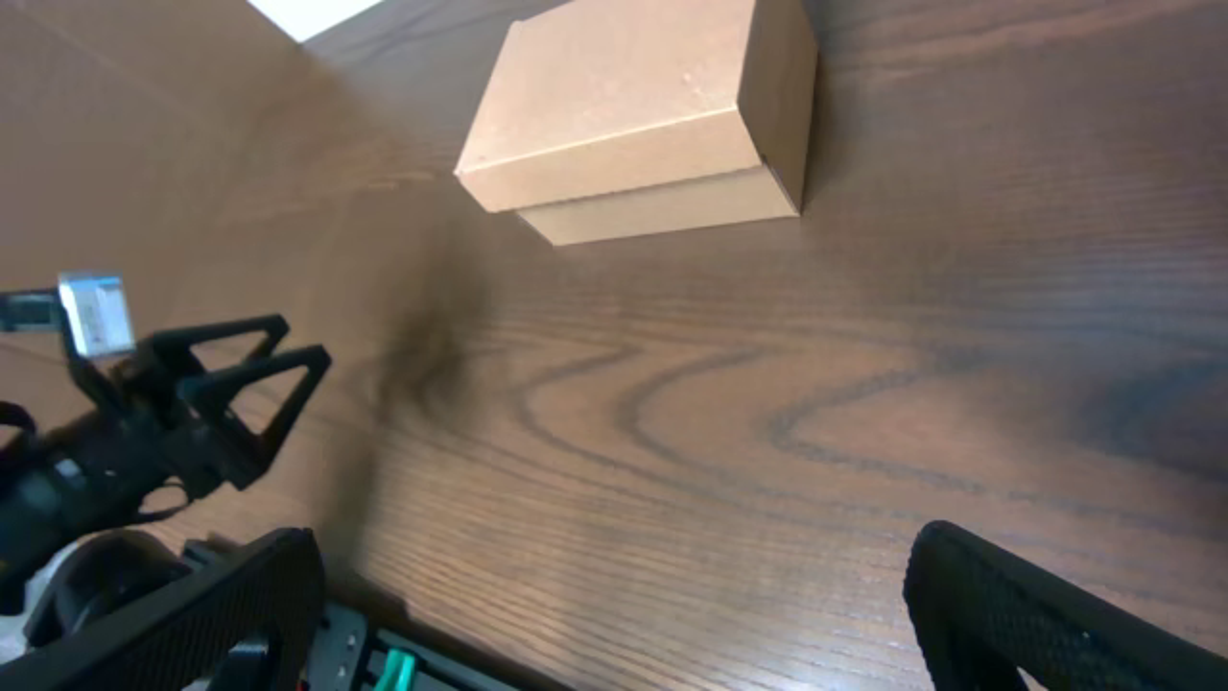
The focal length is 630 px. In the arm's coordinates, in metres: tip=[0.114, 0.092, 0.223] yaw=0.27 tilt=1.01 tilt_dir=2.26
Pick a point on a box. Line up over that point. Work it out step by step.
Box: pixel (641, 131)
Spot straight below the gripper: (902, 623)
Offset right in the picture ≈ -0.066 m
Offset up in the picture ≈ 0.232 m
Picture right, in the arm's axes = (cos(yaw), sin(yaw)) = (cos(0.27), sin(0.27)) = (0.964, 0.267)
Picture up, in the arm's axes = (-sin(yaw), cos(yaw)) = (-0.267, 0.964)
Move = offset right × picture right + offset up × picture up = -0.066 × (0.964, 0.267) + 0.232 × (-0.267, 0.964) = (-0.126, 0.206) m
Target = tip + move = (0.114, 0.092) + (-0.126, 0.206) = (-0.012, 0.298) m
Distance to move = √((-0.126)² + 0.206²) = 0.241 m
Lined up before the move (within 0.02 m)? 0.241 ≥ 0.02, so no
